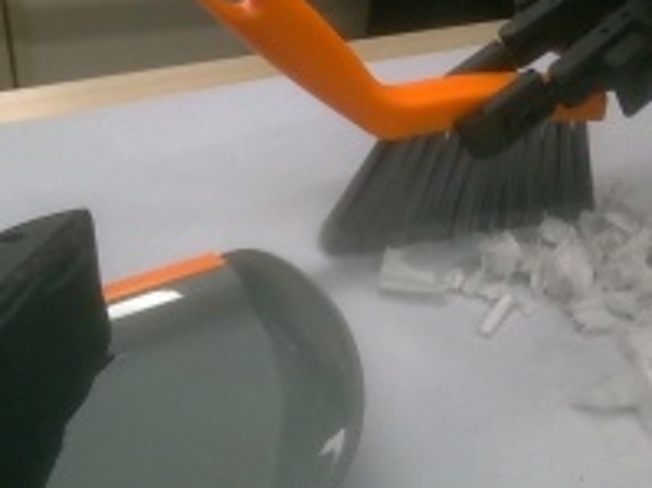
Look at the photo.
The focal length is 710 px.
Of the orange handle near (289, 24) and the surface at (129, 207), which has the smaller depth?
The orange handle near (289, 24).
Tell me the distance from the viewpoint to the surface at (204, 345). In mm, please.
About 258 millimeters.
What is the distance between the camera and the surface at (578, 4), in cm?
About 29.1 centimeters.
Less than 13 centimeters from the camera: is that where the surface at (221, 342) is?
No.
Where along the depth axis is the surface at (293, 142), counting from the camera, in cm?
About 40.6 centimeters.
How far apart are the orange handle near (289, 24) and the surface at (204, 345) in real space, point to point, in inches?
About 4.6 inches.
